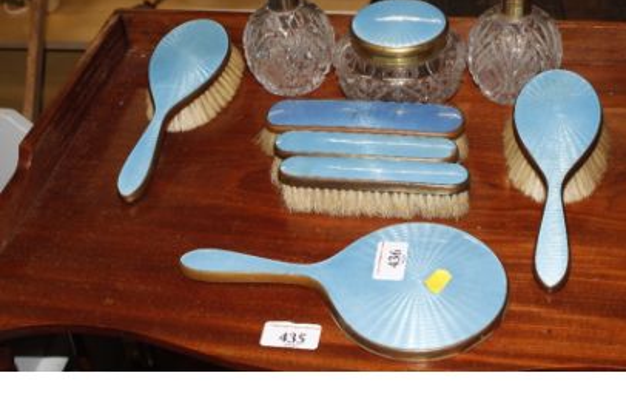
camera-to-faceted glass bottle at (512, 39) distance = 115.2 centimetres.
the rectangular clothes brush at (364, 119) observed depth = 110.3 centimetres.
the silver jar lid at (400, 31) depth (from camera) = 109.5 centimetres.
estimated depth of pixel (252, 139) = 116.8 centimetres.
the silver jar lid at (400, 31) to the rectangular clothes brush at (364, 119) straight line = 9.0 centimetres.
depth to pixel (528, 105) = 111.1 centimetres.
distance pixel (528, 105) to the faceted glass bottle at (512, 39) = 7.9 centimetres.
